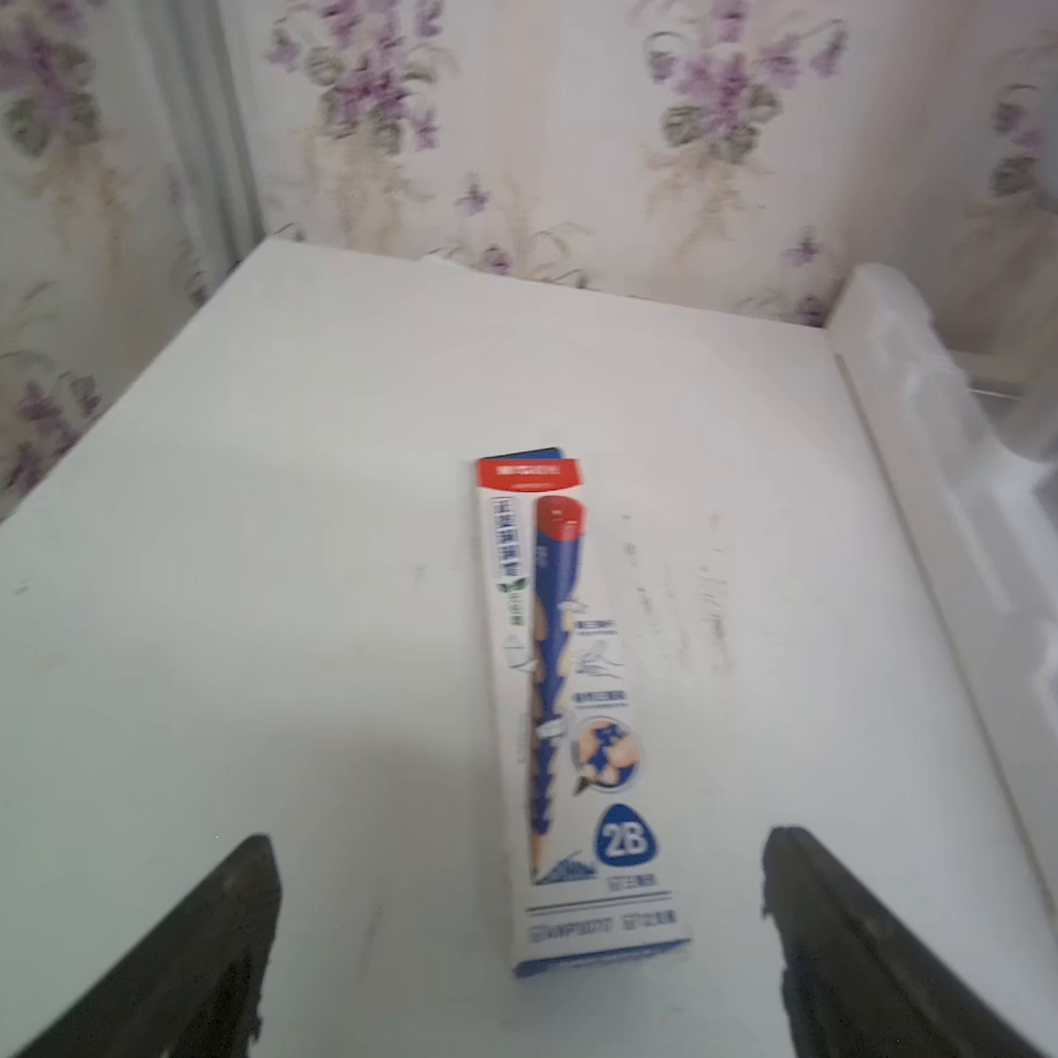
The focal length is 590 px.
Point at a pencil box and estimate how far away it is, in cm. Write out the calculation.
Position in the image: (562, 695)
Endpoints: (519, 453), (603, 958)
Apparent span = sqrt((603 - 519)**2 + (958 - 453)**2) = 512 px
Physical span ~ 17.6 cm
Distance = focal length * physical span / apparent span = 590 * 17.6 / 512 = 20.3 cm
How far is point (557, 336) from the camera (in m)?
0.362
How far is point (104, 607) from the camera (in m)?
0.216
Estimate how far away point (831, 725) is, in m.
0.211
